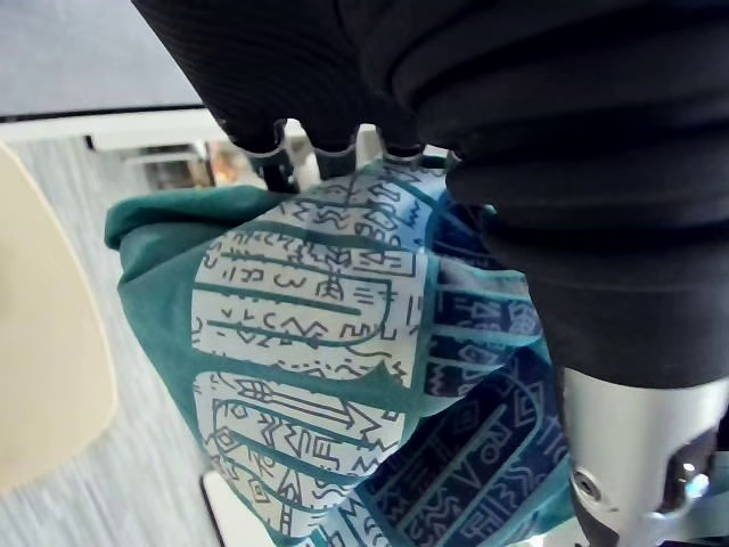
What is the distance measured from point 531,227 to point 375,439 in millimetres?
75

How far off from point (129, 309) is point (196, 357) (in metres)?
0.034

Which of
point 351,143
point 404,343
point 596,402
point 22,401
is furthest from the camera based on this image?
point 22,401

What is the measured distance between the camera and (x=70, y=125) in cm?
39.0

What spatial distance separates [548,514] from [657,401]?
0.339 feet

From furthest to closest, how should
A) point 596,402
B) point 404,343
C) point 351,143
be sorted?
point 351,143 → point 404,343 → point 596,402

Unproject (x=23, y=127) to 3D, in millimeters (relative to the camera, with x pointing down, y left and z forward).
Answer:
(-172, 378, 368)

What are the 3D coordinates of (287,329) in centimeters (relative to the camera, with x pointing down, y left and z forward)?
(1.3, 2.5, 10.1)

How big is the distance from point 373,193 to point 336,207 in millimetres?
13

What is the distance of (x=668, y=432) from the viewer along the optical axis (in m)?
0.064

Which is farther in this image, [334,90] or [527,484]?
[527,484]

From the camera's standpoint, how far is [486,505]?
13.1 centimetres

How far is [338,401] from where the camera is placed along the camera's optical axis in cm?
9.8

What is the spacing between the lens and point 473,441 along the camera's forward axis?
0.439 ft

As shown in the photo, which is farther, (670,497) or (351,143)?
(351,143)

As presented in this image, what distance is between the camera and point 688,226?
5.0 centimetres

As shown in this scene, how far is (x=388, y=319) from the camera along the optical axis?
0.091 m

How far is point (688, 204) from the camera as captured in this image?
49 millimetres

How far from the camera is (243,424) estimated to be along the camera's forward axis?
11.3 cm

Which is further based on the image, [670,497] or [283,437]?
[283,437]

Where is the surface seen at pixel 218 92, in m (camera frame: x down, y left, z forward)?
(-0.047, 0.038, 0.084)

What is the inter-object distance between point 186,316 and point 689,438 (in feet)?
0.424

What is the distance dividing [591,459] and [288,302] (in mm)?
82
